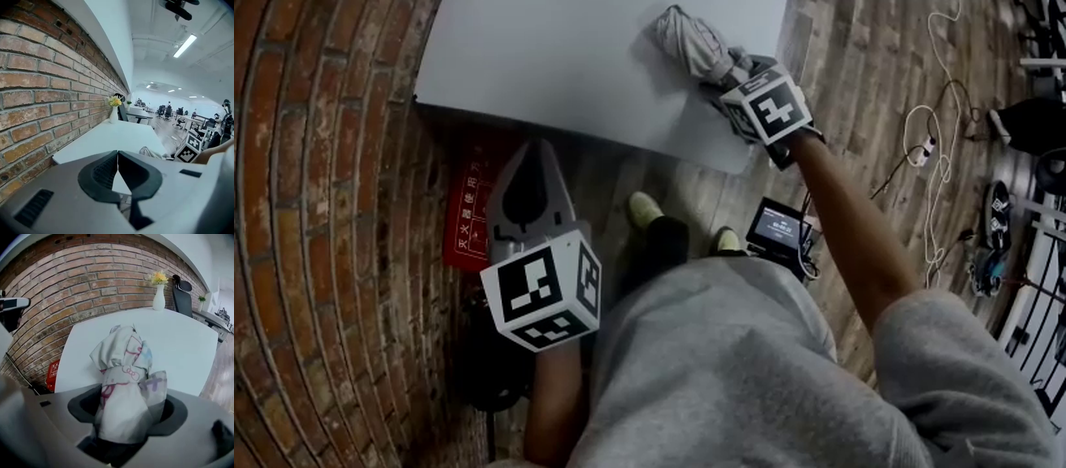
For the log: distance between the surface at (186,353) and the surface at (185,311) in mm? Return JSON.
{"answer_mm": 811}
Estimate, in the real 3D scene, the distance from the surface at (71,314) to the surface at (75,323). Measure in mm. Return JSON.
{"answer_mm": 65}
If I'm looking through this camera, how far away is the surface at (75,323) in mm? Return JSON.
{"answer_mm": 442}
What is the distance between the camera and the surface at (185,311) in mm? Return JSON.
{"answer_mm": 478}
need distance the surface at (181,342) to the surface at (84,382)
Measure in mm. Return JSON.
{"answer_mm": 280}
